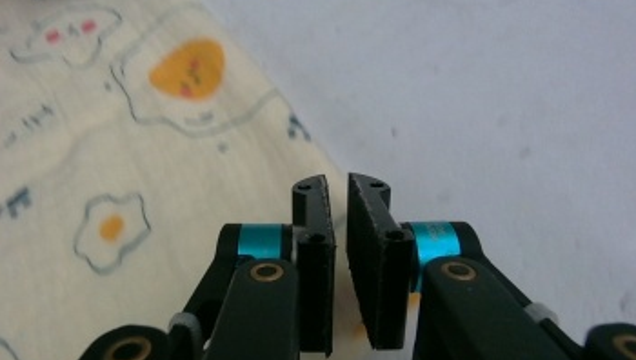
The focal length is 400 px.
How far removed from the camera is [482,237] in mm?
123

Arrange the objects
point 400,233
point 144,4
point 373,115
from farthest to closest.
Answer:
1. point 144,4
2. point 373,115
3. point 400,233

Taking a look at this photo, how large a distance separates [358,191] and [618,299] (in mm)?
78

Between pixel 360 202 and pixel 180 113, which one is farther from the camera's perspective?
pixel 180 113

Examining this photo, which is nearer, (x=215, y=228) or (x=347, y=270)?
(x=347, y=270)

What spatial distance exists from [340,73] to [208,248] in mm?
90

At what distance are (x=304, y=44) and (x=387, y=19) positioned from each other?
39mm

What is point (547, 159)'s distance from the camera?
0.135 metres

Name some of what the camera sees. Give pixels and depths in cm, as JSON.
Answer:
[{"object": "cloth", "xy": [48, 159], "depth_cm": 16.6}]

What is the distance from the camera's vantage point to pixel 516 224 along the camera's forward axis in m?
0.124

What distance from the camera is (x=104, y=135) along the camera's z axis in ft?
0.553

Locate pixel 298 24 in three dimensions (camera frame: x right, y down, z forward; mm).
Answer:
(-9, -74, 190)

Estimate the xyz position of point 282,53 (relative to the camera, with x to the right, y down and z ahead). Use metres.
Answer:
(-0.016, -0.057, 0.181)

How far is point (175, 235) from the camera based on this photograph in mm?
137

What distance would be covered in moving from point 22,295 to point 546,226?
0.175 m

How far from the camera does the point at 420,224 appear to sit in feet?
0.276

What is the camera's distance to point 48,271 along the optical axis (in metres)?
0.136

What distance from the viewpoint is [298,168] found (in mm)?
145
